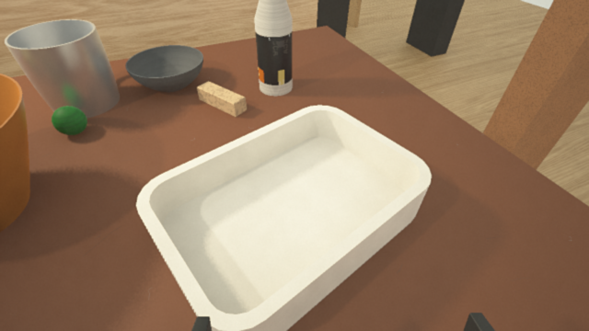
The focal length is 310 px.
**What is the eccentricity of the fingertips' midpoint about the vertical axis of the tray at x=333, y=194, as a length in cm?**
12.4

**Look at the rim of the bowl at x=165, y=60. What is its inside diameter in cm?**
9.1

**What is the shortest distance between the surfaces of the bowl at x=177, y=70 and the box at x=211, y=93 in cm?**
1.6

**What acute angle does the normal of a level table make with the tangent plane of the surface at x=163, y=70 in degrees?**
50

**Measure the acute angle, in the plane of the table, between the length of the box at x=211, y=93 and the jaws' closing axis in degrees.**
38

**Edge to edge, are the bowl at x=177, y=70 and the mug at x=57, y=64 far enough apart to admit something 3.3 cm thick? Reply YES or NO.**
NO.

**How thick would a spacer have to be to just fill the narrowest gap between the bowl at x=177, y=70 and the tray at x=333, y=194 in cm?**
15.4

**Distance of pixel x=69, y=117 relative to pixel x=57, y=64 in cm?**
5.3

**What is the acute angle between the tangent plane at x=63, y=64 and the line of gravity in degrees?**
1

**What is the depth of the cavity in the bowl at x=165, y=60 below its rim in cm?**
3.2

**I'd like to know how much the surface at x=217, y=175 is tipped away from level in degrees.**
90

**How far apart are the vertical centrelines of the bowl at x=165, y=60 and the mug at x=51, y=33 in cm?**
10.2

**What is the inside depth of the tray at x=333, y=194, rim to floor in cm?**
3.3

